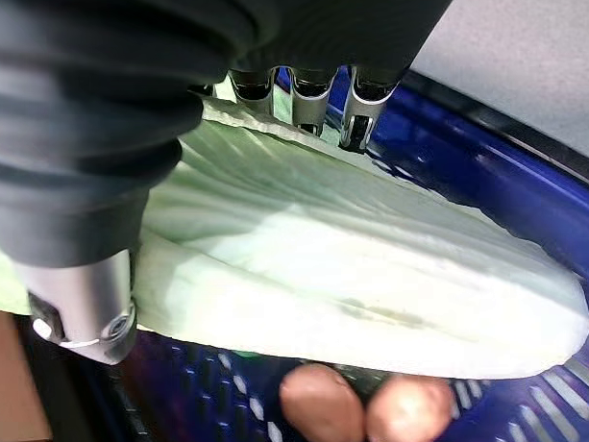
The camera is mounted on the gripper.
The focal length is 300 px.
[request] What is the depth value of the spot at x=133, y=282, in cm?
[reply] About 8.5 centimeters.
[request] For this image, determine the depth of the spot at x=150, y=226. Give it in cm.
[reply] About 8.8 centimeters.
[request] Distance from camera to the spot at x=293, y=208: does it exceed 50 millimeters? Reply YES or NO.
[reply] YES.
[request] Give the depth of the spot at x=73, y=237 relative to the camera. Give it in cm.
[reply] About 5.5 centimeters.
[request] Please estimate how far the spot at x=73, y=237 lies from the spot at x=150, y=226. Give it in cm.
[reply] About 3.3 centimeters.
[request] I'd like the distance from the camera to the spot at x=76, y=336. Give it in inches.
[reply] About 2.9 inches.
